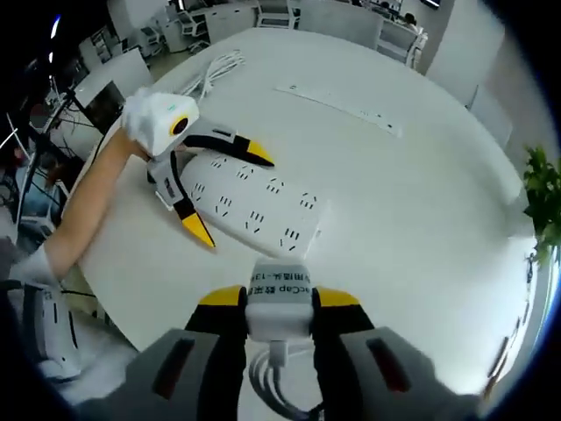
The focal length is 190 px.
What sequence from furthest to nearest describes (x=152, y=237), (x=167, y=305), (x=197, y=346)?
(x=152, y=237) > (x=167, y=305) > (x=197, y=346)

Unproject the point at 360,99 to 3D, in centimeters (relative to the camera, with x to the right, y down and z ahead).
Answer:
(18.7, -25.2, 34.7)

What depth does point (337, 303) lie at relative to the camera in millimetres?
86

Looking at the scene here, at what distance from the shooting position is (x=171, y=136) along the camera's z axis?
0.158 m

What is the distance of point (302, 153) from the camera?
287mm

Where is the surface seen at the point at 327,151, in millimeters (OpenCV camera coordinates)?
(78, -94, 289)

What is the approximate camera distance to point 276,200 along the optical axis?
226 millimetres

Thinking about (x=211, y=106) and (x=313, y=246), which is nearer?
(x=313, y=246)

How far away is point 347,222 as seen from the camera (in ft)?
0.811

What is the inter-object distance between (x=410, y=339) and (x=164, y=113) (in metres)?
0.445

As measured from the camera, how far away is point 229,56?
0.350 metres

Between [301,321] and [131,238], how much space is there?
0.305 m

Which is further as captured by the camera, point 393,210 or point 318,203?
point 393,210

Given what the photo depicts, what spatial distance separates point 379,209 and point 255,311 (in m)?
0.242

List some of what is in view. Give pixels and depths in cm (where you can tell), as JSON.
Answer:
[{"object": "cable", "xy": [273, 381]}, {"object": "strip", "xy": [249, 203], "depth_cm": 22.4}, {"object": "white desk", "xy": [412, 202], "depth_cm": 25.8}, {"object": "charger", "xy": [280, 303], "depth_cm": 8.5}]

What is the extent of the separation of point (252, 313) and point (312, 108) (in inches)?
14.22

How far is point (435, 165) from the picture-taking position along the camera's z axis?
28.8 cm

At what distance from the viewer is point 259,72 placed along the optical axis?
0.385 metres
